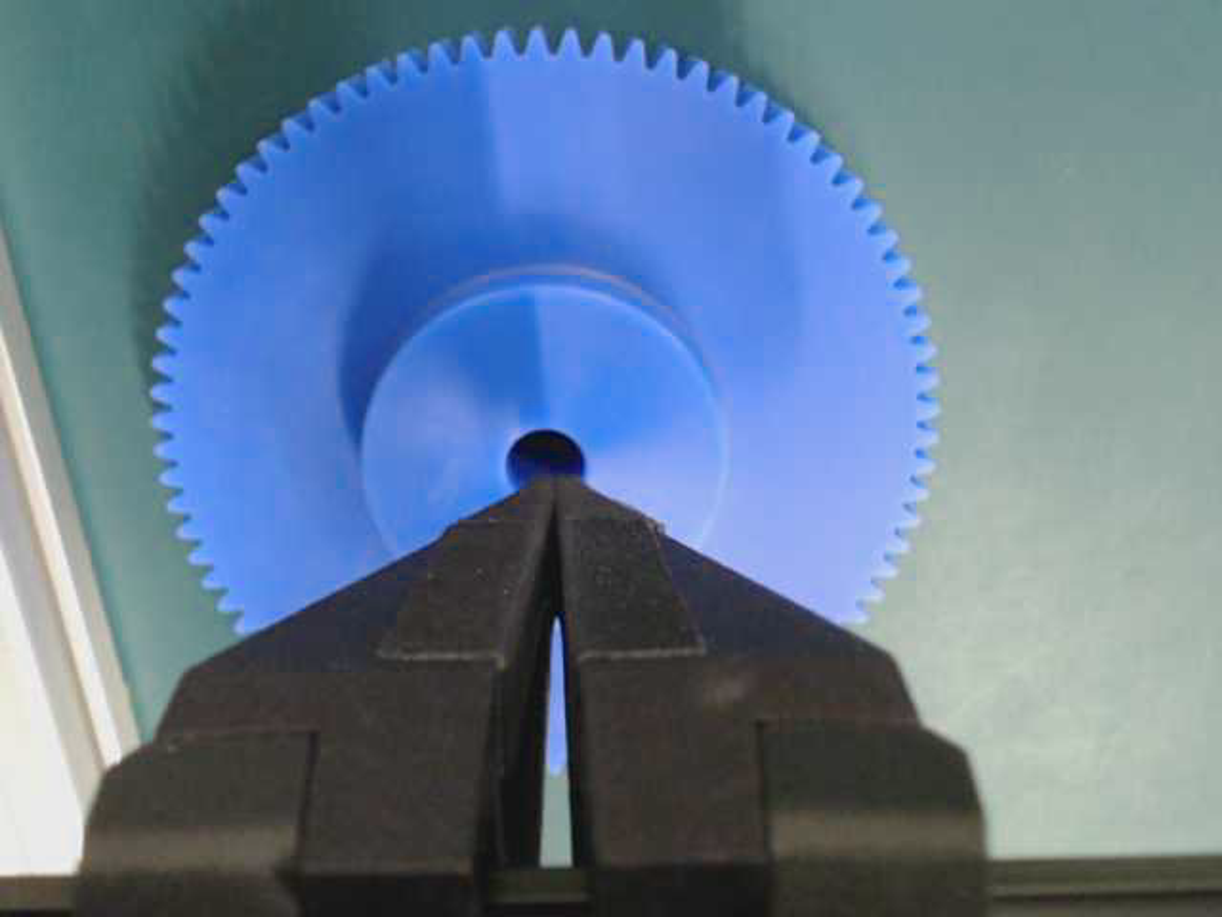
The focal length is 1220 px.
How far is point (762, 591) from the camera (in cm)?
11.4
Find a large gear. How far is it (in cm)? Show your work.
Position in the image: (499, 239)
Opposite edges: (158, 333), (924, 323)
Apparent size = sqrt((924 - 158)**2 + (333 - 323)**2) = 766 px
True size ~ 11.9 cm
Depth = focal length * true size / apparent size = 1220 * 11.9 / 766 = 19.0 cm
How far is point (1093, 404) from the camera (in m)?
0.208
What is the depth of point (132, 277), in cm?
19.7
